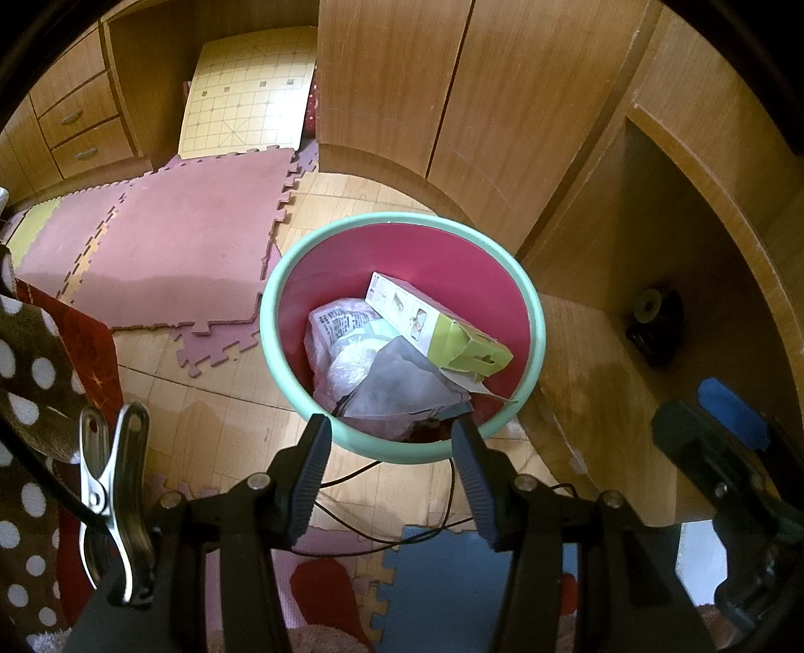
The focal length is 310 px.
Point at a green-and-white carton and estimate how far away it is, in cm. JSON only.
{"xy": [437, 327], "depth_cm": 24.0}
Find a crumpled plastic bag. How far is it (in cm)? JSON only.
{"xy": [347, 342], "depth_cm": 32.2}
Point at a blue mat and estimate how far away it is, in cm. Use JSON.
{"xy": [432, 583], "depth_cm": 34.7}
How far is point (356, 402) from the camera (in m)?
0.235
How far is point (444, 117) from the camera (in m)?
0.432
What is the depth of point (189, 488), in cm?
36.4
